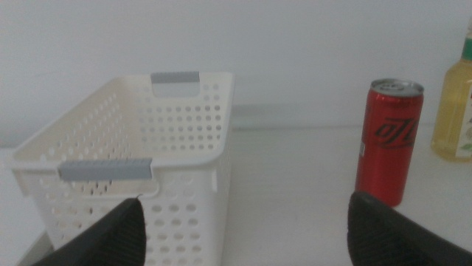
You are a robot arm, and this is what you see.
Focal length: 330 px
To get my fingers lined up with the dustbin at pixel x=147, y=159, which way and how far do I move sideways? (Unit: centimetres) Count left as positive.
7.0
How much further along its pointing direction must the tool tip go to reach the level of the dustbin at pixel x=147, y=159? (Unit: centimetres)
12.7
